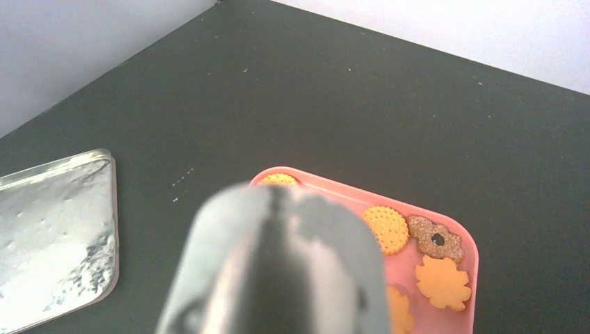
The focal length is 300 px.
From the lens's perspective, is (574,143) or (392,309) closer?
(392,309)

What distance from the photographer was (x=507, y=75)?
405 millimetres

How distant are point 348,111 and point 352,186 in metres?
0.114

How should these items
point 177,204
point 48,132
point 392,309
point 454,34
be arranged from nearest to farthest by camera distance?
point 392,309 → point 177,204 → point 48,132 → point 454,34

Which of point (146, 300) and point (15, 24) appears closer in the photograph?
point (146, 300)

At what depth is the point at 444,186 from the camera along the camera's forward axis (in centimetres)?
30.9

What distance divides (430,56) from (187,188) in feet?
1.265

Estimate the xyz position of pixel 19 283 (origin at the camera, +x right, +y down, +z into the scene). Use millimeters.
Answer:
(-252, 107, 277)

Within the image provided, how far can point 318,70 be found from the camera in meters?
0.438

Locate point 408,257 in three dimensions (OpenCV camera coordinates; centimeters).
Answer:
(10.3, 7.9, 26.5)

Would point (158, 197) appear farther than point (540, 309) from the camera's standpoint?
Yes

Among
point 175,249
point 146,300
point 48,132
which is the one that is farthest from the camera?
point 48,132

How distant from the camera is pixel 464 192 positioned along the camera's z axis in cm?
30.4

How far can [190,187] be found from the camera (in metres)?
0.331

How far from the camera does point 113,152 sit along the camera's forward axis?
1.221 feet

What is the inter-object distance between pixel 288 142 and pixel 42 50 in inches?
16.45

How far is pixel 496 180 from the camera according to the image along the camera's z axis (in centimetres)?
30.9

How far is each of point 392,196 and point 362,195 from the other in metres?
0.034

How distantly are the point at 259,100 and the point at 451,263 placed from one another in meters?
0.293

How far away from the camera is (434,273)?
24.4 centimetres

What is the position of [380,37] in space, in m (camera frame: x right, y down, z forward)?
(0.142, -0.210, 0.481)

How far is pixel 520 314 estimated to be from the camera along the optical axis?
0.236 m

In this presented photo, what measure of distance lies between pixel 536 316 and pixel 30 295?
43.1 cm
